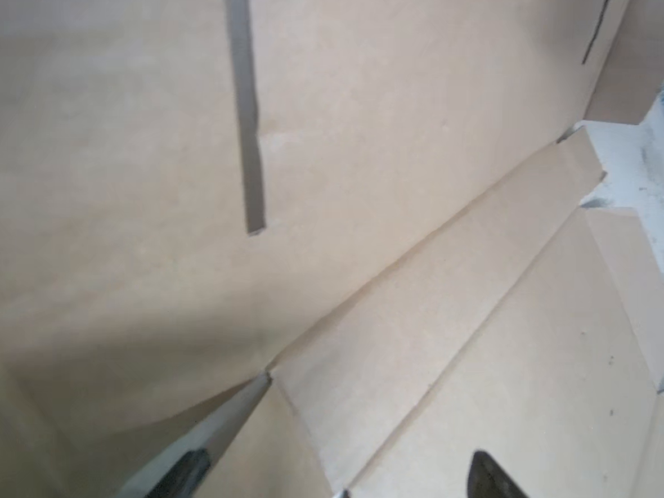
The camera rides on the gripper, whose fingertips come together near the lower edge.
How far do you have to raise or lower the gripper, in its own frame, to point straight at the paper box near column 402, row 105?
Shift 7.3 centimetres up.
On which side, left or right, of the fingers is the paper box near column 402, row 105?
The answer is right.
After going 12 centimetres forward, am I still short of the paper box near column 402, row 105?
No.
